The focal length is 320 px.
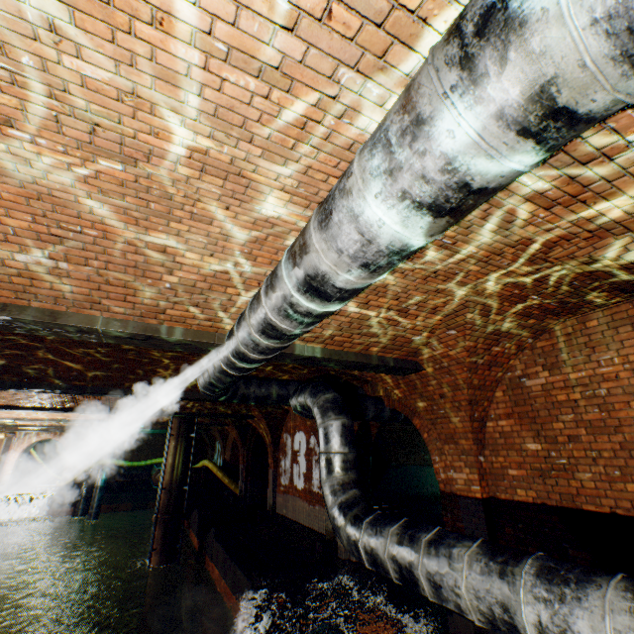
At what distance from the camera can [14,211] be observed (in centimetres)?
238

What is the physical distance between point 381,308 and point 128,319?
302 cm

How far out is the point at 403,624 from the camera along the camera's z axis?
630 centimetres

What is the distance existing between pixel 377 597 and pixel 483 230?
8.54 metres

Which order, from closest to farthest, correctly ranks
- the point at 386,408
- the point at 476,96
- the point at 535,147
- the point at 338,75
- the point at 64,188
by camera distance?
the point at 476,96
the point at 535,147
the point at 338,75
the point at 64,188
the point at 386,408

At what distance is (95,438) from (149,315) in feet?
99.4

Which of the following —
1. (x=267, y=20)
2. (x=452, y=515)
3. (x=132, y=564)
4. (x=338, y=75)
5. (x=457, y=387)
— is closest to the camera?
(x=267, y=20)

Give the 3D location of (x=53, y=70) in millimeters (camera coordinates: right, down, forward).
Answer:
(-1288, -1206, 1553)

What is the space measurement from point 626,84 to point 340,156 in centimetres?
138

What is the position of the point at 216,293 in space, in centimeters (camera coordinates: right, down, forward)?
(-109, -25, 344)

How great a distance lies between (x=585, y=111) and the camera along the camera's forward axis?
0.99 m

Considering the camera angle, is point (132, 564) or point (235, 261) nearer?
point (235, 261)

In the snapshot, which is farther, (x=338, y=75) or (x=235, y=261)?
(x=235, y=261)

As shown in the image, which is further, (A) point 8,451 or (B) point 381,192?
(A) point 8,451

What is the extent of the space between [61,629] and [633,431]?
24.9 m

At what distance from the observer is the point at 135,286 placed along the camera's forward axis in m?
3.22

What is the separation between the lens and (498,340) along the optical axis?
4785mm

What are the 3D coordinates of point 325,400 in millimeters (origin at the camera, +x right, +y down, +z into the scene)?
(143, 1426, 5398)

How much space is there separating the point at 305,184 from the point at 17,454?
33695mm

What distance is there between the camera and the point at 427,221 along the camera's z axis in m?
1.48

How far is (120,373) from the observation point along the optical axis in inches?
277

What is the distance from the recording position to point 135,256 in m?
2.88

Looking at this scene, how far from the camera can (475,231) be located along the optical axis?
2.73m
